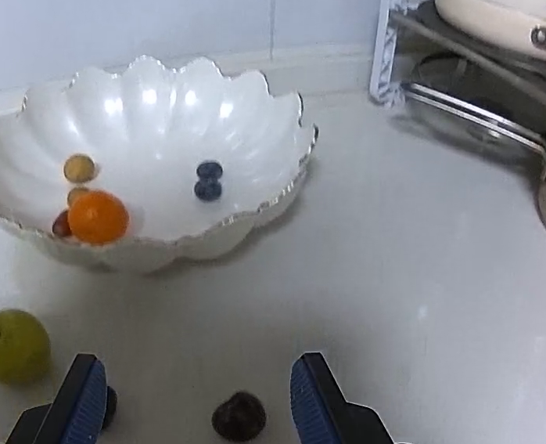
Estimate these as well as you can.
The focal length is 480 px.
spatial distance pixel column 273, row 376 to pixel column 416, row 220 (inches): 7.9
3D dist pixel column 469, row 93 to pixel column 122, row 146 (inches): 16.4
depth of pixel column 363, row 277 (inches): 14.1
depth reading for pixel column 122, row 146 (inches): 18.2
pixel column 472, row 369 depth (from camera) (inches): 11.8
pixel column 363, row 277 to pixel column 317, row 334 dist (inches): 2.6
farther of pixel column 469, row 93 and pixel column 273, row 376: pixel column 469, row 93
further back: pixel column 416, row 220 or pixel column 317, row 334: pixel column 416, row 220
